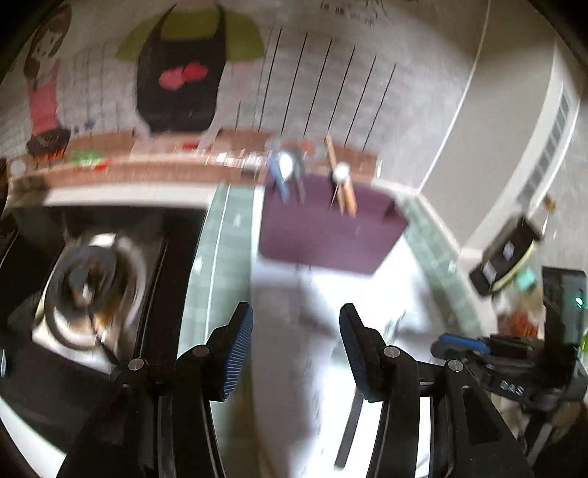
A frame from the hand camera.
what is distance between pixel 132,352 and pixel 219,68
Use millimeters.
Close to 409mm.
what is distance between pixel 303,236 and pixel 388,260
Use millimeters.
Close to 187mm.
what is distance between pixel 333,313 and pixel 399,284
Use millimeters.
Close to 138mm.
Work out how far pixel 132,352 is from the camera's viewpoint. Use millimeters.
About 171mm.
Compare the depth of pixel 388,260 and pixel 333,313; which is closer to the camera?
The nearer one is pixel 333,313.
Tell me the distance from the viewpoint to pixel 303,236. Use millimeters.
Around 276mm.
